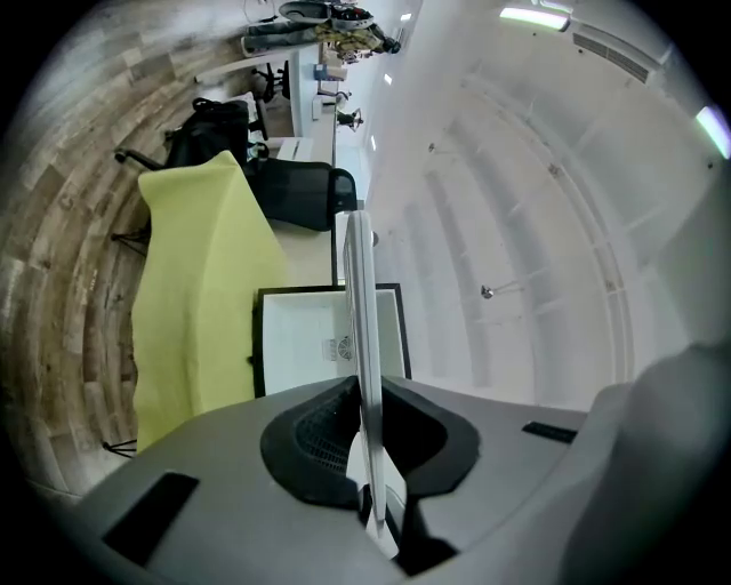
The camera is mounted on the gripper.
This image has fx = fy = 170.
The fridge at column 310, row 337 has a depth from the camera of 71.0 cm.
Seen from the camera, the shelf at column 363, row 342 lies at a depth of 8.7 cm.
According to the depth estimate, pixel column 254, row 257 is 52.8 cm from the camera.
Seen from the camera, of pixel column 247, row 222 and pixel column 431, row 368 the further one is pixel column 431, row 368.
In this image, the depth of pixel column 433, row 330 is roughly 371.6 cm.
